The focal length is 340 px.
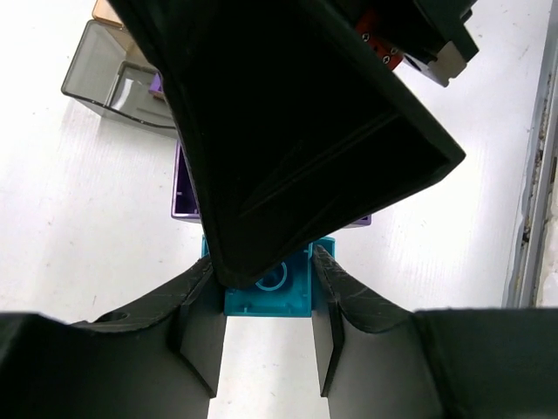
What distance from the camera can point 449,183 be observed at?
37.2cm

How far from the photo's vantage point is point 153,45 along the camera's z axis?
5.6 centimetres

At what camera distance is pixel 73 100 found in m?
0.39

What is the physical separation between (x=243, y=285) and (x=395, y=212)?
0.952 ft

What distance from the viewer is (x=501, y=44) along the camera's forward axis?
1.277 feet

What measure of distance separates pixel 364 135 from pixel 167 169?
0.34 meters

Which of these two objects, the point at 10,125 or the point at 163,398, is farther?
the point at 10,125

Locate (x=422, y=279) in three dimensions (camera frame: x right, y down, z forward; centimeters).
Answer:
(15.0, 6.9, 36.1)

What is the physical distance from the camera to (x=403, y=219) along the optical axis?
1.207 feet

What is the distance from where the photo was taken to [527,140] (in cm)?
37.6

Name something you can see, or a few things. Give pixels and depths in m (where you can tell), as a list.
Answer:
- teal brick [270, 292]: 0.126 m
- purple brick [183, 188]
- smoky grey bin [109, 78]: 0.373 m

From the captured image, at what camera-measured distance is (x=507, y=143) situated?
0.38m

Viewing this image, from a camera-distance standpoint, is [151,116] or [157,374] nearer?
[157,374]

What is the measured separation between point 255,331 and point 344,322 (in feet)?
1.01

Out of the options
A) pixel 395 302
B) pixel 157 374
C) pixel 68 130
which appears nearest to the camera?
pixel 157 374

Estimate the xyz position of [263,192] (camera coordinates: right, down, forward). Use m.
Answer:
(-0.005, -0.006, 0.087)

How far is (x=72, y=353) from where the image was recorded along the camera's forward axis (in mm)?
43

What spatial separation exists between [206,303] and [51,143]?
0.39m
